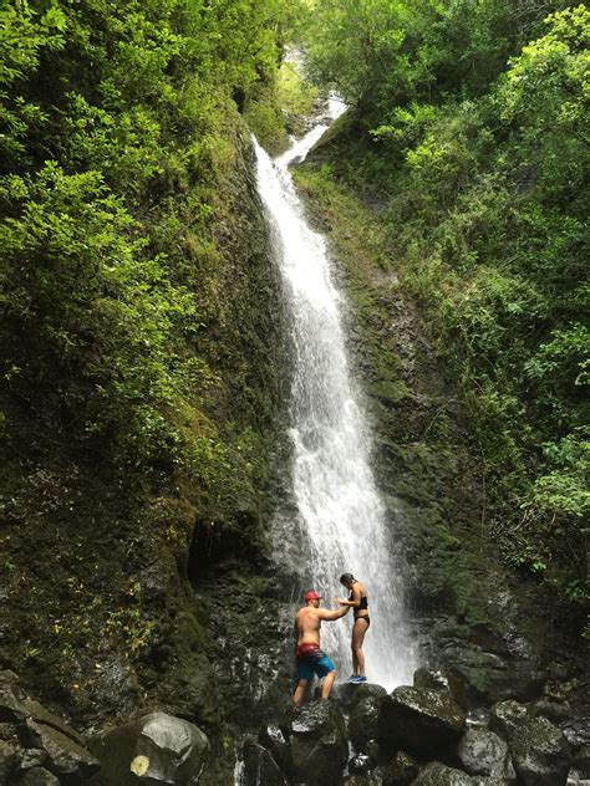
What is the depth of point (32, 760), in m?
3.378
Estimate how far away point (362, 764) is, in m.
5.352
